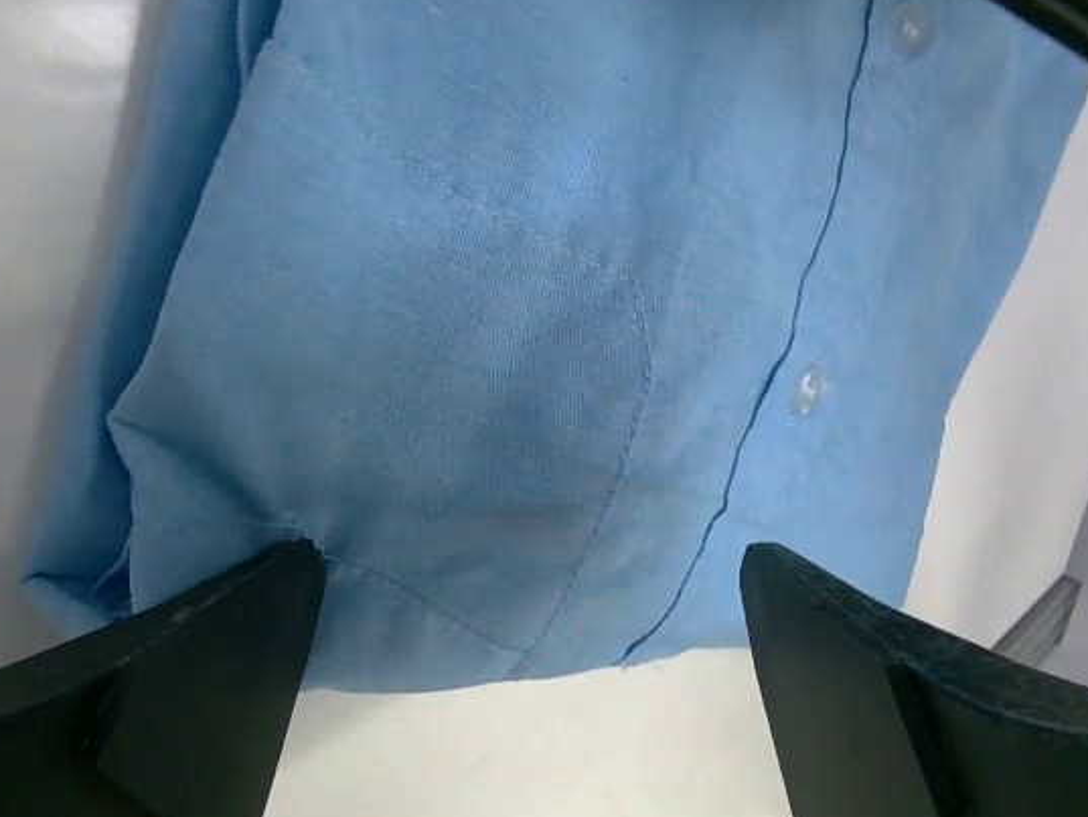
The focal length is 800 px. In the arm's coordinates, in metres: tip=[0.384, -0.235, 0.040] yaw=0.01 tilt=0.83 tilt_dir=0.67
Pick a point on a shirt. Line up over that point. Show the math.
Shirt: pixel (539, 294)
Spot straight below the gripper: (487, 532)
Gap right in the image: about 0.014 m
Gap up in the image: about 0.046 m
Image right, in the arm's axes = (cos(yaw), sin(yaw)) = (cos(0.01), sin(0.01)) = (1.000, 0.010)
Image up, in the arm's axes = (-sin(yaw), cos(yaw)) = (-0.010, 1.000)
Move = gap right * image right + gap up * image up = 0.014 * (1.000, 0.010) + 0.046 * (-0.010, 1.000) = (0.014, 0.046) m
Target = tip + move = (0.384, -0.235) + (0.014, 0.046) = (0.398, -0.189) m
Distance to move = sqrt(0.014^2 + 0.046^2) = 0.048 m
Already lined up (within 0.02 m)? 0.048 >= 0.02, so no
